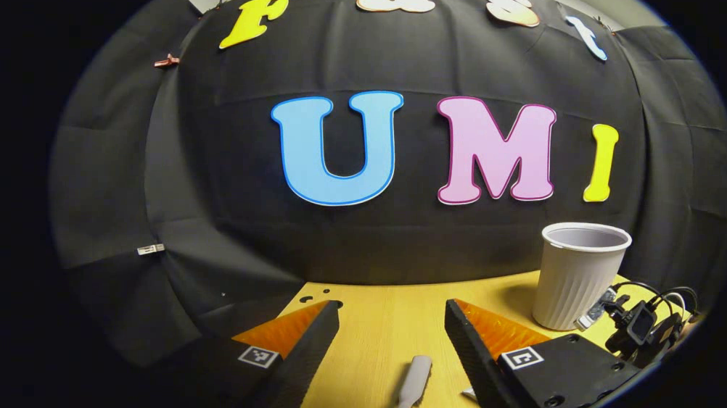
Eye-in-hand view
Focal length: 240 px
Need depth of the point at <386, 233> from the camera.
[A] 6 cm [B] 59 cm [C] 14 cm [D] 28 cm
B
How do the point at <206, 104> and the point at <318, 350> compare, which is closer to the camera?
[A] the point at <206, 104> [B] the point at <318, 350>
B
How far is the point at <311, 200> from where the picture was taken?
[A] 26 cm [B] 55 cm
B
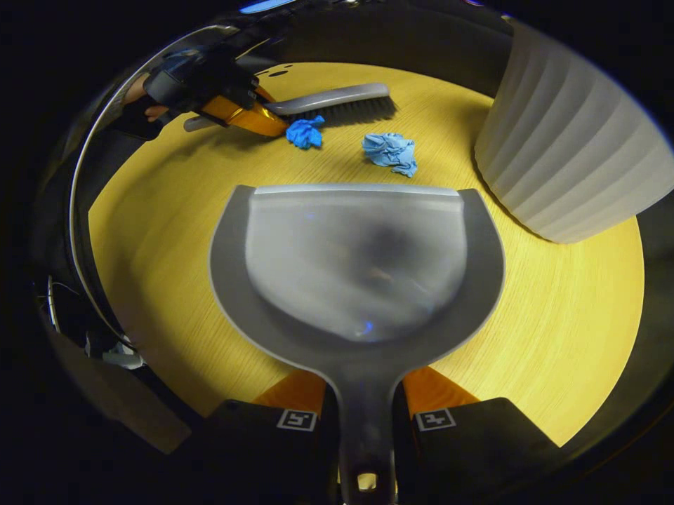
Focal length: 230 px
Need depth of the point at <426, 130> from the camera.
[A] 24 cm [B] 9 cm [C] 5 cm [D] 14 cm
A
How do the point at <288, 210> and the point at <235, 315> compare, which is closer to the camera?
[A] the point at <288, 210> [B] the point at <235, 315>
B
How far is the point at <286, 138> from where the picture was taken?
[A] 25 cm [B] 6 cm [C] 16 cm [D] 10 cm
A
